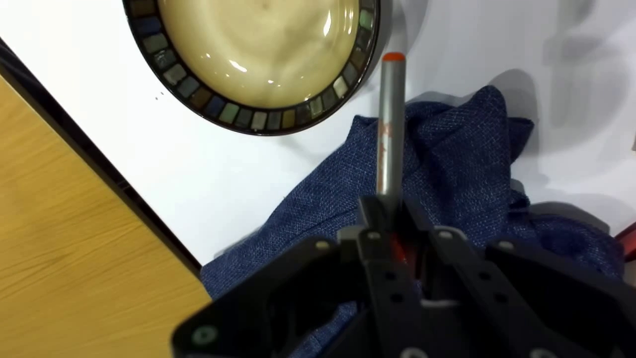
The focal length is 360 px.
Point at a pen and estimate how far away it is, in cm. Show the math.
Position in the image: (392, 125)
Edge pixels: (386, 209), (395, 51)
Size in the image = √((395 - 386)² + (209 - 51)²) = 158 px
Physical size ≈ 6.5 cm
Distance from the camera = focal length · physical size / size in the image = 360 · 6.5 / 158 = 14.8 cm
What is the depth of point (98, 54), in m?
0.378
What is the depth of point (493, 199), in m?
0.334
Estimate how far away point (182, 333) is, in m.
0.083
